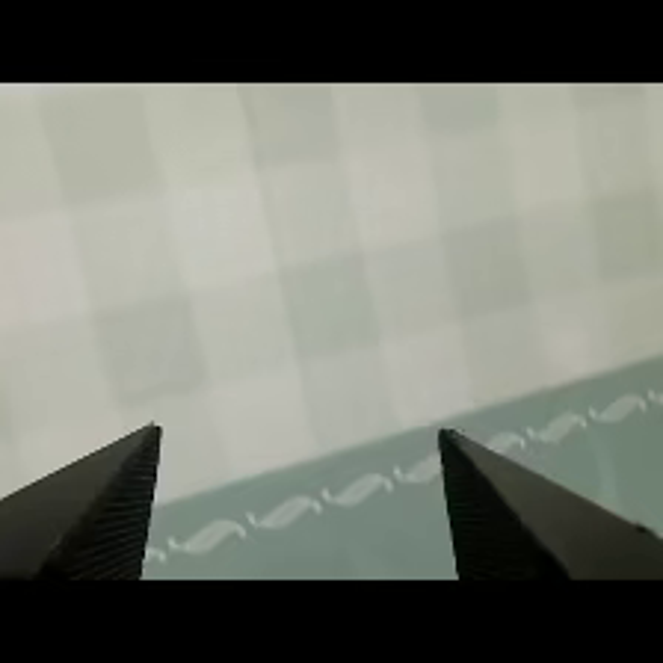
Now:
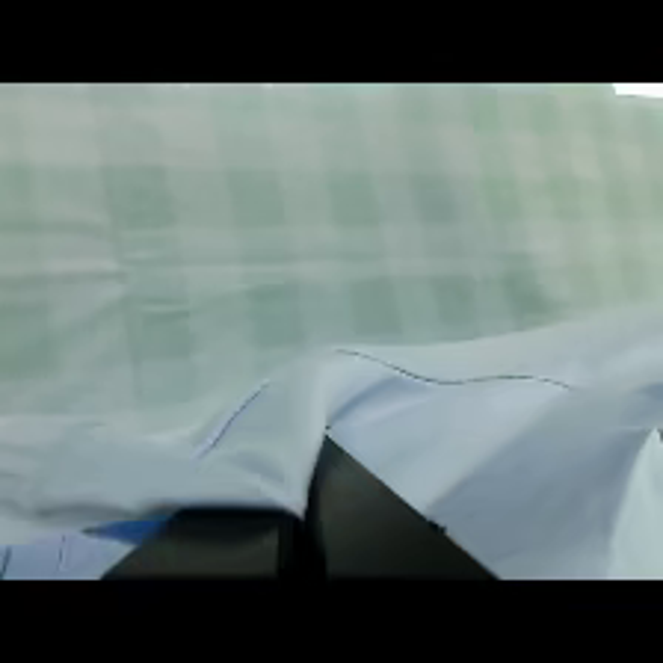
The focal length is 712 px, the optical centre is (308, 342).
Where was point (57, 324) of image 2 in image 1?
[151, 105]
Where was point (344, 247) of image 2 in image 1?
out of view
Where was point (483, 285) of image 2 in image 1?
out of view
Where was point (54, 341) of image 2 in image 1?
[149, 129]
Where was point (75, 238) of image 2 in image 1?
out of view
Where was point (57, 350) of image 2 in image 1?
[153, 141]
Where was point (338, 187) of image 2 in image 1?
out of view
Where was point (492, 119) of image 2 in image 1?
out of view
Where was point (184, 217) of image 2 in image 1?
out of view
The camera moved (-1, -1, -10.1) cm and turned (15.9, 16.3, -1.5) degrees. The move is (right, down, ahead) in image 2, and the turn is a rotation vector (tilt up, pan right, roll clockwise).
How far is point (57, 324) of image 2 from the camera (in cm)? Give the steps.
Match in image 1: (151, 105)
Lens distortion: small
Without the rotation = (151, 105) rotated by (-15.9, -16.3, 1.5) degrees = (-63, 291)
Shift in x = -63 - 57 = -120 px
Pixels from centre = -63 - 308 = -371 px
Depth = (focal length * move right - pixels from centre * move ahead) / shift = (712 * (-1) - (-371) * (-10.1)) / (-120) = (-712 - 3747.1) / (-120) = -4459.1 / (-120) = 37.2 cm
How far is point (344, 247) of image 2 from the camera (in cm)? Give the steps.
Match in image 1: out of view, so can't triangulate
Depth: about 48.3 cm
